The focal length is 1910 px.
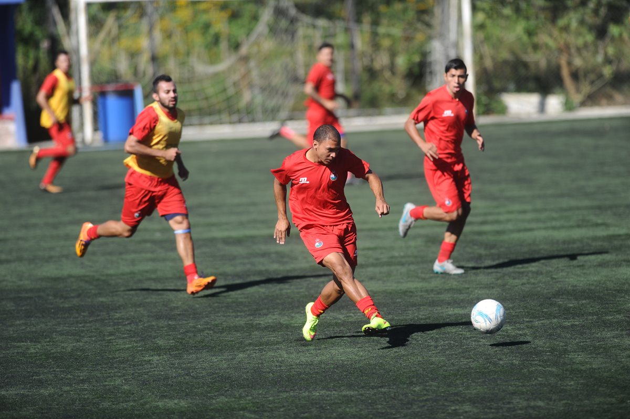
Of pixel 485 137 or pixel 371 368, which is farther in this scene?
pixel 485 137

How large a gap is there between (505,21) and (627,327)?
135ft

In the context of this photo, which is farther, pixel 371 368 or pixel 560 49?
pixel 560 49

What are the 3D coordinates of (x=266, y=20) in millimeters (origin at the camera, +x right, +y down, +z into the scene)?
(-1398, -5493, 55500)

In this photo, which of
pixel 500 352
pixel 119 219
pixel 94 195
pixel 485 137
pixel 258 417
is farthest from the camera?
pixel 485 137

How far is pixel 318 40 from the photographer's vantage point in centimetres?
5534

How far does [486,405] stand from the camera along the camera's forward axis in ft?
32.9

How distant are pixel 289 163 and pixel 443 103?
15.7ft

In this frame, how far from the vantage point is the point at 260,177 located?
31828 millimetres

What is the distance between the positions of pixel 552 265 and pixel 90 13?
3795cm

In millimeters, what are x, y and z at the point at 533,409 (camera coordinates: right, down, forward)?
(1128, 1033, 9836)

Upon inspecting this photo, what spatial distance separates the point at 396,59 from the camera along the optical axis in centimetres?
5753

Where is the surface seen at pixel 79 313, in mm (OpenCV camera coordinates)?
(-1886, 829, 15242)

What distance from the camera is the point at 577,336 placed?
41.2ft

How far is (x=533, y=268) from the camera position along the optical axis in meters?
17.2

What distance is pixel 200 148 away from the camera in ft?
141

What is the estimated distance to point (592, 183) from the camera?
27.0 meters

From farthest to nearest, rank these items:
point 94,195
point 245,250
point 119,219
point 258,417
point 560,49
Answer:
point 560,49 → point 94,195 → point 119,219 → point 245,250 → point 258,417

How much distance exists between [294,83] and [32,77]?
7408 millimetres

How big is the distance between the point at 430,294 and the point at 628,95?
3936cm

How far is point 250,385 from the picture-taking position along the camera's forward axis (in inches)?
438

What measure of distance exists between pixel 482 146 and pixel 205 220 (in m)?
7.10

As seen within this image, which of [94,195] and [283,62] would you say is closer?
[94,195]
